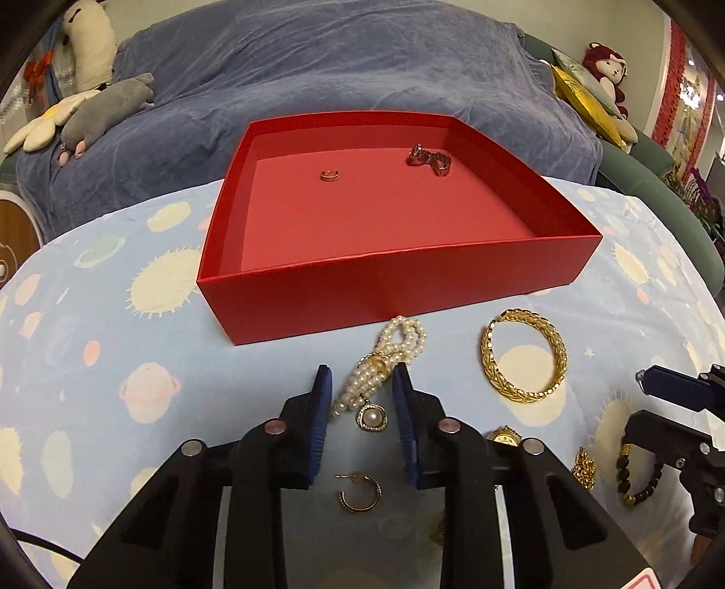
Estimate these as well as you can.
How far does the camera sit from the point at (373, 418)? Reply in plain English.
The camera is 118 mm from the point at (373, 418).
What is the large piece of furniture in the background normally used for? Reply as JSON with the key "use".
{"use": "sitting or lounging on"}
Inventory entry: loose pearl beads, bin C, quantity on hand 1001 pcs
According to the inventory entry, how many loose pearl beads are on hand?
There are 1001 pcs of loose pearl beads on hand.
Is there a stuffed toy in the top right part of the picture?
Yes, there is.
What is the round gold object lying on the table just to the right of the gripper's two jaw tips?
A gold bangle
